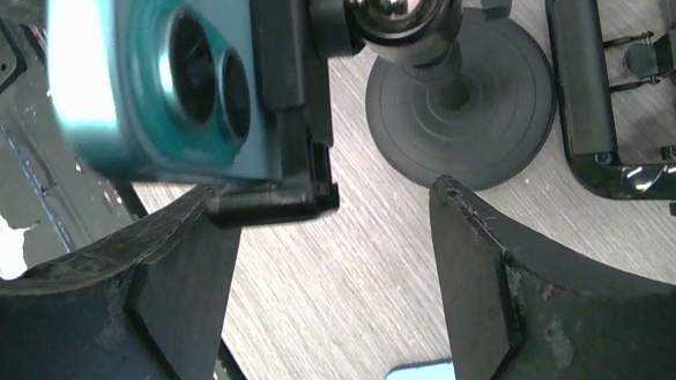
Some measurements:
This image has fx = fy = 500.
Prompt: Is 6 cm more than the distance from the fingertips to the blue phone at 149,61?
Response: no

